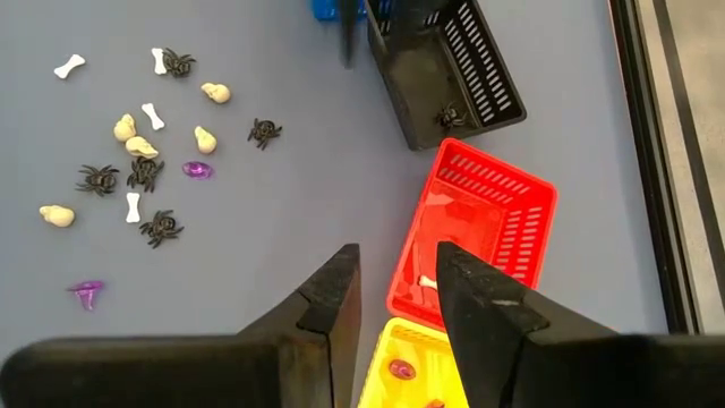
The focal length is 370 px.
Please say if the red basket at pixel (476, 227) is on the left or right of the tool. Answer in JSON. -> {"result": "right"}
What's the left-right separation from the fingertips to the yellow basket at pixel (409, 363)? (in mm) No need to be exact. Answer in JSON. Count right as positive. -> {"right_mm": 31}
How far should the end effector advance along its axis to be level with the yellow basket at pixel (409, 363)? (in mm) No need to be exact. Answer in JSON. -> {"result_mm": 153}
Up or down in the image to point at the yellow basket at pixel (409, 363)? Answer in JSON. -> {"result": "down"}
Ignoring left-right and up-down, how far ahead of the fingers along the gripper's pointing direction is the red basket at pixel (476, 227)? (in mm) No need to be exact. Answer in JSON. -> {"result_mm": 232}
